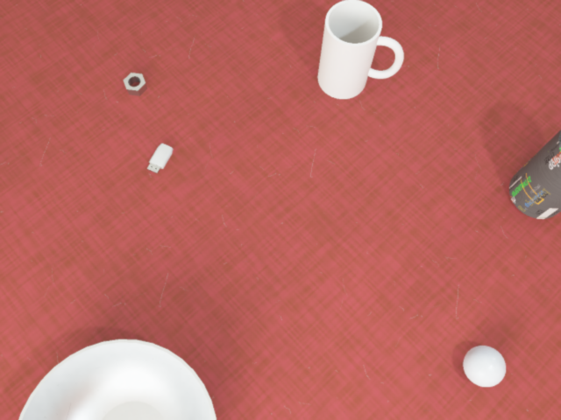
The nut at [133, 80] is at a depth of 71.9 centimetres.
A string stretched from the ball at [484, 366] to the nut at [133, 80] would measure 55.1 centimetres.
Seen from the camera, the spot at [214, 279] lies at a depth of 63.2 centimetres.
The camera sees the spot at [206, 80] at a depth of 72.7 centimetres.
